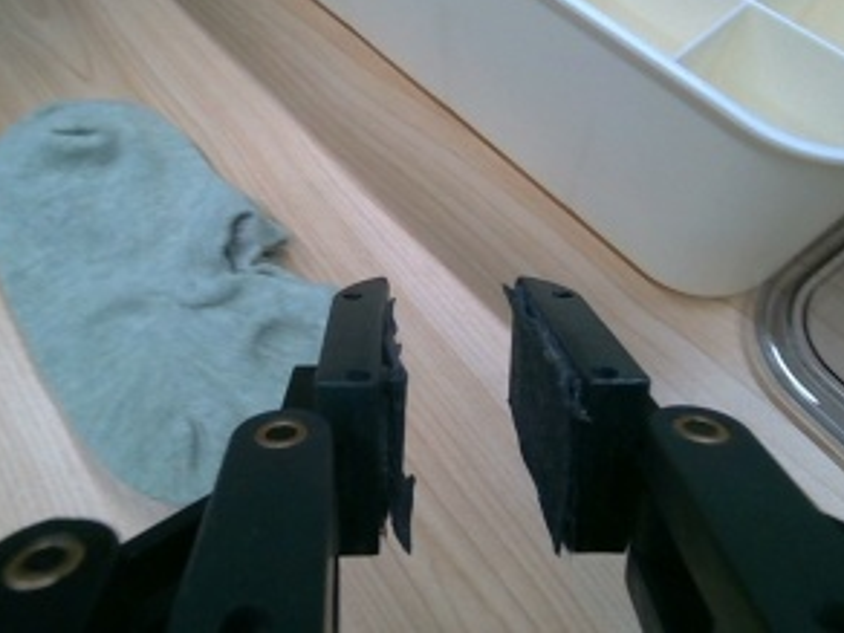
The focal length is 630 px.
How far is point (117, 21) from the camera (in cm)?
26.4
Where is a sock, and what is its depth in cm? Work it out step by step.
Pixel: (171, 325)
Edge pixels: (43, 378), (226, 185)
Span in pixels = sqrt((226 - 43)**2 + (378 - 185)**2) = 266 px
Actual span ~ 8.4 cm
Depth = focal length * actual span / span in pixels = 630 * 8.4 / 266 = 19.9 cm
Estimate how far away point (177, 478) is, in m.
0.176
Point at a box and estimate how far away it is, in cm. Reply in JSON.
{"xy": [617, 67], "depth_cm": 14.3}
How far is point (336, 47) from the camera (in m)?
0.247
